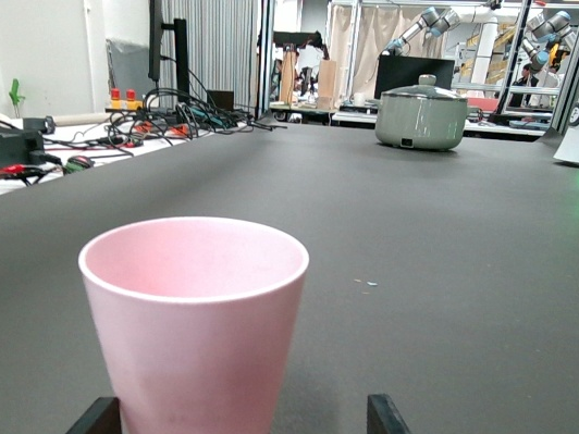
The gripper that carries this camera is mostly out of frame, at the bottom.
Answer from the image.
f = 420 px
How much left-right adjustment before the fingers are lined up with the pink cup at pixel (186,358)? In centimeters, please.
left: 1.4

